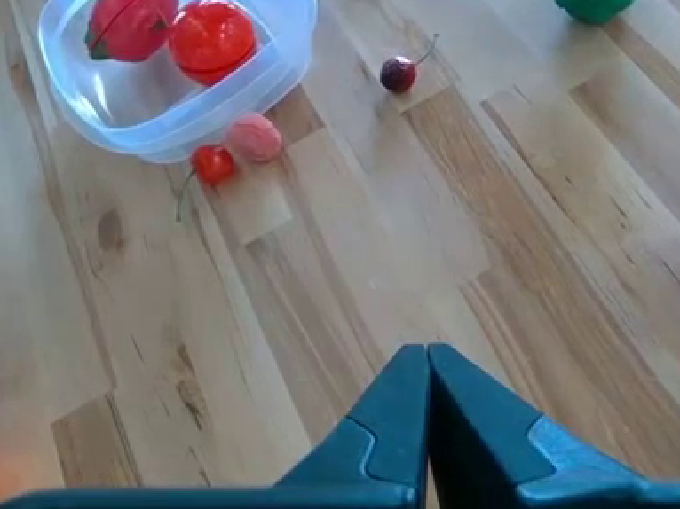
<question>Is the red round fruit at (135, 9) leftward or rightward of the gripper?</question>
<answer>Left</answer>
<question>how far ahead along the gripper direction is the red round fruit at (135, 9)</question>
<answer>32.7 cm</answer>
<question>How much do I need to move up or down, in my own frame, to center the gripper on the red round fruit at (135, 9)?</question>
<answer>8.5 cm up</answer>
